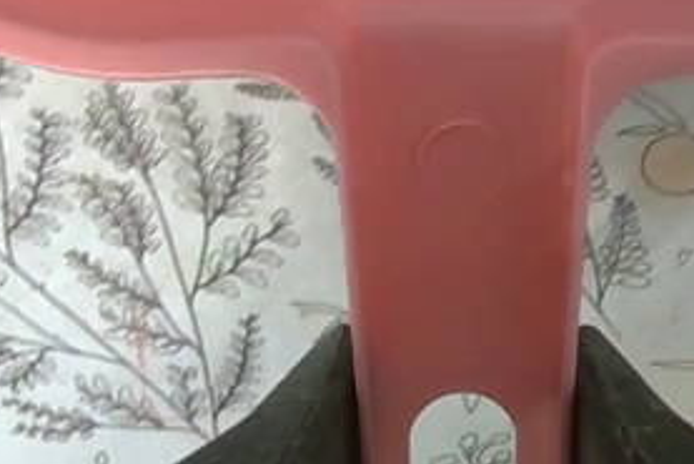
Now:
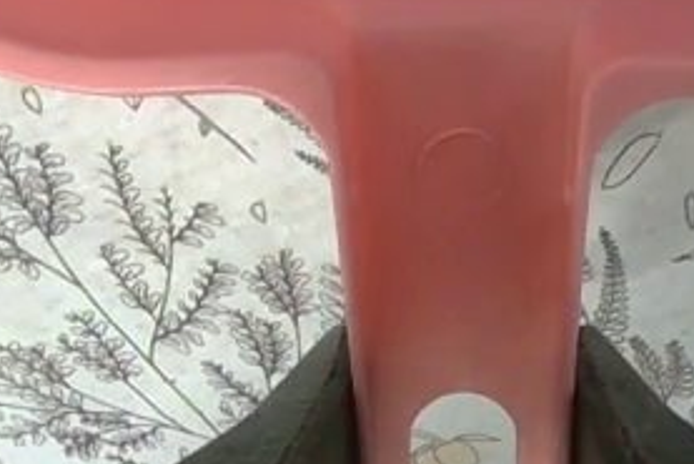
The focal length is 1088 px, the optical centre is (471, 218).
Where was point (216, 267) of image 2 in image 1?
[44, 120]
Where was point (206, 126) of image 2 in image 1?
out of view
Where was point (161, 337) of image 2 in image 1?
[13, 228]
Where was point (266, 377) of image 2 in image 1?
[138, 261]
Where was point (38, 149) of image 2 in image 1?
out of view
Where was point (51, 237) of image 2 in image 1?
out of view
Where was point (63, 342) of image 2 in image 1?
out of view
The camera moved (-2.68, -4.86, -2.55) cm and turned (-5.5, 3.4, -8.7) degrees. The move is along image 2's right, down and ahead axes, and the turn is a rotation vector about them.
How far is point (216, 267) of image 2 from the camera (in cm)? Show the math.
In image 1: (44, 120)
Lens distortion: small
With the camera's turn undone = (44, 120) rotated by (5.5, -3.4, 8.7) degrees = (-11, -62)
Shift in y = -62 - 267 = -329 px
Pixels from centre = -62 - 218 = -280 px
Depth = (focal length · move down - pixels from centre · move ahead) / shift = (1088 · (-4.86) - (-280) · (-2.55)) / (-329) = (-5287.68 - 714) / (-329) = -6001.68 / (-329) = 18.2 cm
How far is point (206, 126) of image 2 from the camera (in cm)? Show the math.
In image 1: out of view, so can't triangulate
Depth ≈ 16.2 cm
